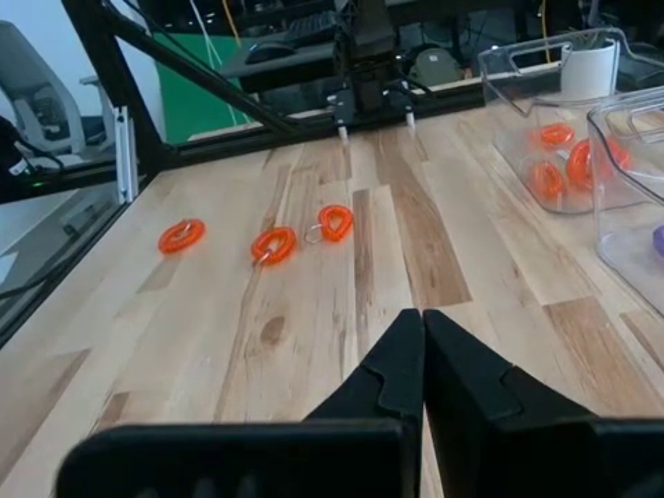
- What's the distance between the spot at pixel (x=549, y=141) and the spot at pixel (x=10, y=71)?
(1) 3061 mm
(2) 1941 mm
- 1
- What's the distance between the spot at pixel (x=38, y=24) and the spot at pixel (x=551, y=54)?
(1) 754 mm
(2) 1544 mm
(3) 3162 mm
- 3
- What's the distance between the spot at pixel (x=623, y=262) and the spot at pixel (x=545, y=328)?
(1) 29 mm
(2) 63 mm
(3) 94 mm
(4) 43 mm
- 3
